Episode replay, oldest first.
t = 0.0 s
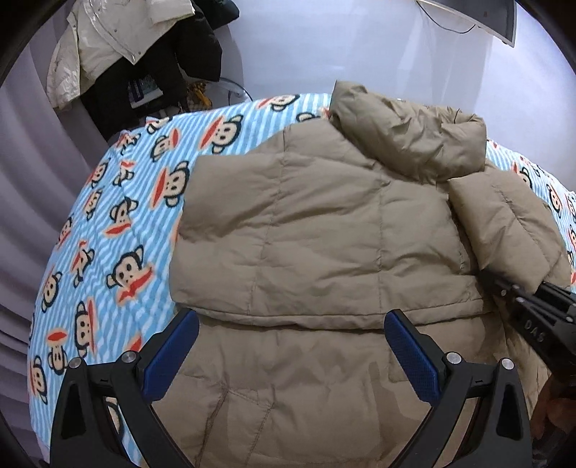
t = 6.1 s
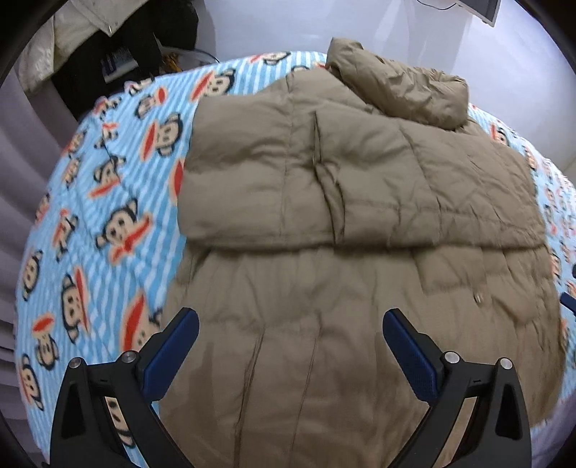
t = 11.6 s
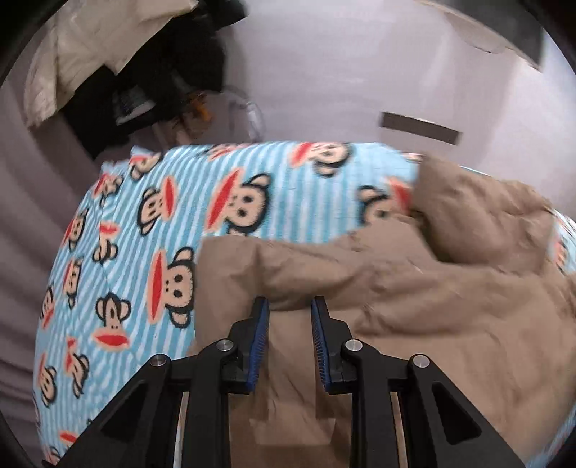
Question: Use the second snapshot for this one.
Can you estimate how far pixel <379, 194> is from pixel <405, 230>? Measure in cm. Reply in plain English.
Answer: The vector from pixel <405, 230> to pixel <379, 194> has a length of 3.8 cm.

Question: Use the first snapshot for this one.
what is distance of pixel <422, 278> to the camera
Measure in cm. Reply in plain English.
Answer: Judging by eye, pixel <422, 278> is 18.0 cm from the camera.

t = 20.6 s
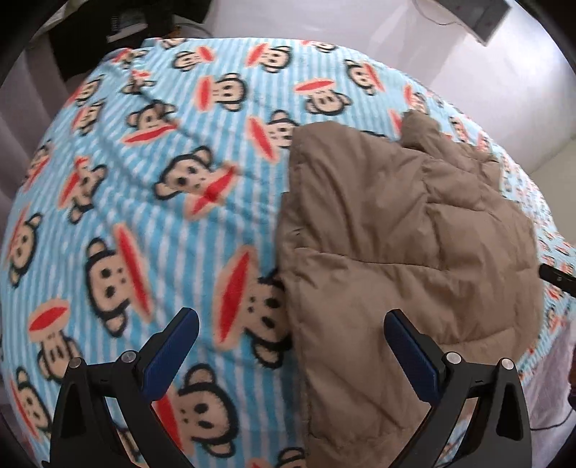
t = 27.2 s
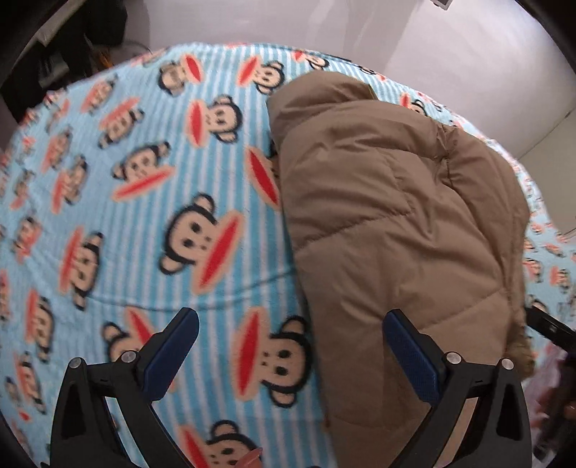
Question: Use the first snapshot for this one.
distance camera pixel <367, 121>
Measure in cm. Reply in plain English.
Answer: Measured from the camera, pixel <367, 121> is 25.4 cm away.

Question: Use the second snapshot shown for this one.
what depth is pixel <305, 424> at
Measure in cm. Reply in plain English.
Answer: Pixel <305, 424> is at a depth of 10.2 cm.

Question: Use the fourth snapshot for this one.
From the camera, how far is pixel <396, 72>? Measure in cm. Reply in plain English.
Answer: The distance from the camera to pixel <396, 72> comes out to 30.7 cm.

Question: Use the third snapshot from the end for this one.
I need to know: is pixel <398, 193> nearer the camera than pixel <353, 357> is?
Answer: Nope

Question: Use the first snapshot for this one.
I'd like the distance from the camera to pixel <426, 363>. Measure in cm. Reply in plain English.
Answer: The camera sees pixel <426, 363> at a depth of 6.1 cm.

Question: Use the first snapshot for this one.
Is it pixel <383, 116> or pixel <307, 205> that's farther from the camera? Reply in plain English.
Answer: Of pixel <383, 116> and pixel <307, 205>, the one farther from the camera is pixel <383, 116>.

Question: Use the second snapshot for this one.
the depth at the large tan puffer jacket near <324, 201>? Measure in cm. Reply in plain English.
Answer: Looking through the camera, the large tan puffer jacket near <324, 201> is about 17.1 cm away.

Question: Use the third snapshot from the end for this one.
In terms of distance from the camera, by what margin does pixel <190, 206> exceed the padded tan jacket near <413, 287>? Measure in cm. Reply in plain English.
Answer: Taking the padded tan jacket near <413, 287> as the reference, pixel <190, 206> is farther away by 12.0 cm.

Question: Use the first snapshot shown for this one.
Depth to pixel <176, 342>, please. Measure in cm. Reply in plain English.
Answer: Measured from the camera, pixel <176, 342> is 7.9 cm away.

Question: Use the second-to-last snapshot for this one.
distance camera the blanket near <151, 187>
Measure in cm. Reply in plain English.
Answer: The scene depth at the blanket near <151, 187> is 16.6 cm.

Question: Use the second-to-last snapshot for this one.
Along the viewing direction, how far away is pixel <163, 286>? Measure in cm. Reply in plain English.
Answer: Seen from the camera, pixel <163, 286> lies at a depth of 14.7 cm.

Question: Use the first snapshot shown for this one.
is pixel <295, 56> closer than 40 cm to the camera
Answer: Nope

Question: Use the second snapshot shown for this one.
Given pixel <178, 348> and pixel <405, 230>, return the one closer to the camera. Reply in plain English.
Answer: Looking at pixel <178, 348> and pixel <405, 230>, the camera sits closer to pixel <178, 348>.

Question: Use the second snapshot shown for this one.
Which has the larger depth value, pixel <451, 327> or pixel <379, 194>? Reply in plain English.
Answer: Of pixel <451, 327> and pixel <379, 194>, the one farther from the camera is pixel <379, 194>.

